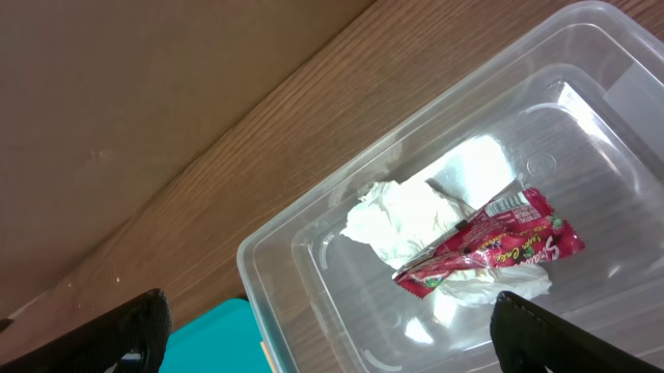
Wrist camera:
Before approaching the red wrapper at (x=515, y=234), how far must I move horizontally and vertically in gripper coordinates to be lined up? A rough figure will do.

136 mm to the right, 65 mm down

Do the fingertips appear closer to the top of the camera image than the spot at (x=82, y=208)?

No

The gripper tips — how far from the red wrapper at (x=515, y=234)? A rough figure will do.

Roughly 205 mm

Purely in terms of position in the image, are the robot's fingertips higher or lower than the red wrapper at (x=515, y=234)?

Lower

